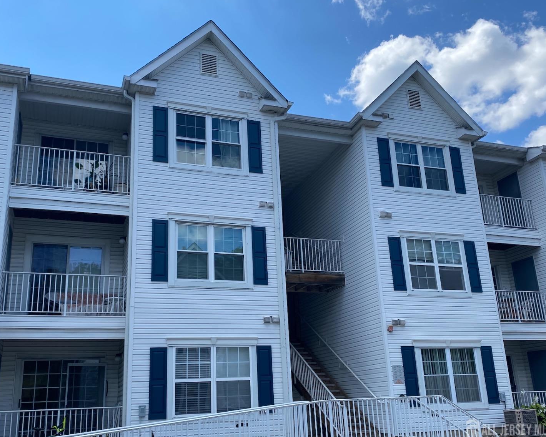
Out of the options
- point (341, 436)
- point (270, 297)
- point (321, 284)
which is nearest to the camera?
point (341, 436)

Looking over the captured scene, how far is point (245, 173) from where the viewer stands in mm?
16572

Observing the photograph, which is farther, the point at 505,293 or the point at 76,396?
the point at 505,293

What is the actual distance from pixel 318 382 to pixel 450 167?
808 cm

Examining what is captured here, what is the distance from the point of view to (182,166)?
16.0 meters

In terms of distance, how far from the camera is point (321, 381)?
16.3m

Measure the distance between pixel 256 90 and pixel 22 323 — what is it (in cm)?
917

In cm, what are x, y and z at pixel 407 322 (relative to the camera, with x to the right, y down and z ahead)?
(383, 295, 1661)

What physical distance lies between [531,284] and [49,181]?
16264mm

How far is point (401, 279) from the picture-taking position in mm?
16978

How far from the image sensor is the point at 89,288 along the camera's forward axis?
16.3 metres

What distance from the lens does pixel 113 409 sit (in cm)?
1485

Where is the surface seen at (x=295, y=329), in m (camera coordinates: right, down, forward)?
(0.86, 4.22, 22.19)

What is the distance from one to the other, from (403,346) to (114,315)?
789cm

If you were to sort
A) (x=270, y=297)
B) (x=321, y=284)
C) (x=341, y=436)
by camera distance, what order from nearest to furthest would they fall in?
(x=341, y=436) < (x=270, y=297) < (x=321, y=284)

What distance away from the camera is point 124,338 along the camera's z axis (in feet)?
47.1

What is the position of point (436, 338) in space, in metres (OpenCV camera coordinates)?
(4.67, 3.42, 16.72)

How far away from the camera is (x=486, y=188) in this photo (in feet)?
73.5

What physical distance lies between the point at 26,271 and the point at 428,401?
11.0 metres

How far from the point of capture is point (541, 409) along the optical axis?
650 inches

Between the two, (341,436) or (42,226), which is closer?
(341,436)

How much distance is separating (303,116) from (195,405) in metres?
9.07
